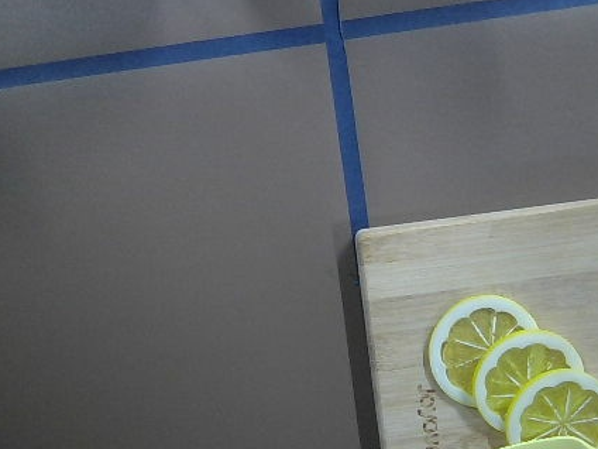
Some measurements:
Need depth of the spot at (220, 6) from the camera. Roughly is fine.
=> It's about 354 mm away.
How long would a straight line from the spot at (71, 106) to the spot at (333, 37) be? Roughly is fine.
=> About 147 mm, straight-line.
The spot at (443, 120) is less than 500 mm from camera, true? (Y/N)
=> Y
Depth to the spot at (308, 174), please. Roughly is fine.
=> Looks like 358 mm.
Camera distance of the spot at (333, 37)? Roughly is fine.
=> The camera is 353 mm from the spot at (333, 37).
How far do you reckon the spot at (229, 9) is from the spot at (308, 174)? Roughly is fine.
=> That's roughly 98 mm.
